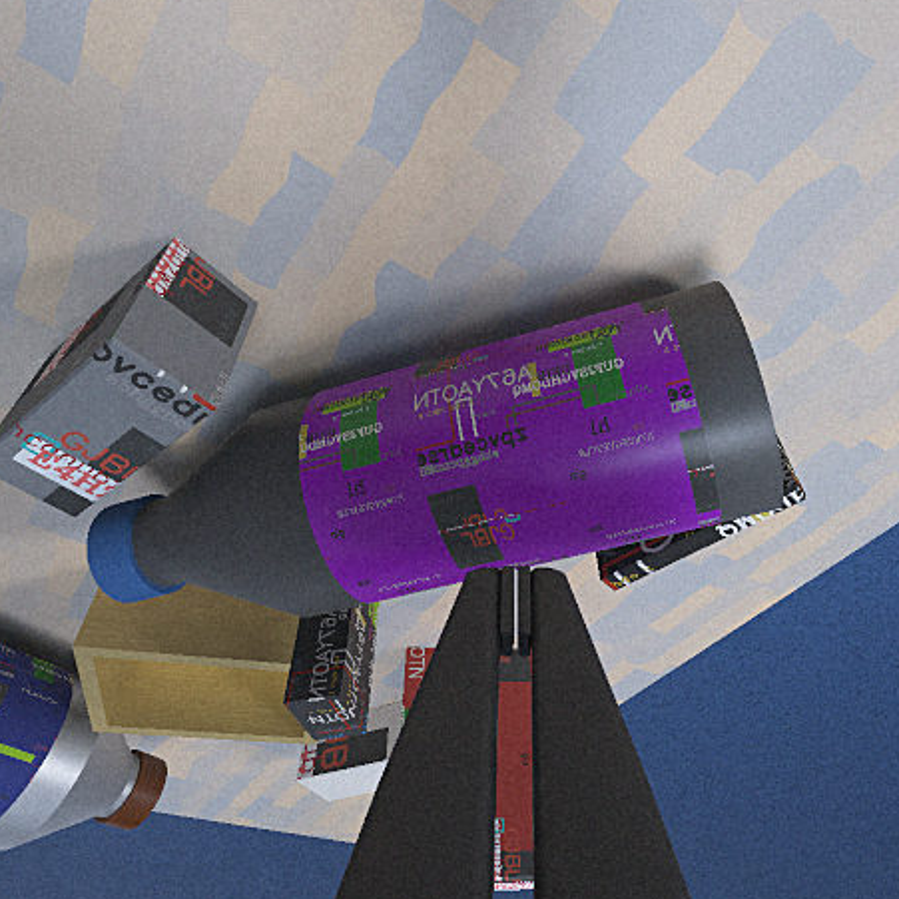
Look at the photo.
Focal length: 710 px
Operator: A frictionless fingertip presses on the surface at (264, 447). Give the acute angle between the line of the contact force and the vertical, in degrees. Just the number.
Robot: 79
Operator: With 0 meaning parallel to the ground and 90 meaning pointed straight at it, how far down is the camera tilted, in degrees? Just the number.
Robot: 45
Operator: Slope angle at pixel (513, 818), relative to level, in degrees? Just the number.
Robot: 90
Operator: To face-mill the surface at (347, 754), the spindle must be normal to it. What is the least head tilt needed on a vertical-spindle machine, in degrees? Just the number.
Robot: 90
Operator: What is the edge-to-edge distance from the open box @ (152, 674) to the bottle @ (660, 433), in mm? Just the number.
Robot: 37
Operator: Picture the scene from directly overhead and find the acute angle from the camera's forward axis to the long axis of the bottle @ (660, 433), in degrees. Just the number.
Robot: 68
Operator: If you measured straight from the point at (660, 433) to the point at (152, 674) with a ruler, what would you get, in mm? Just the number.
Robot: 252
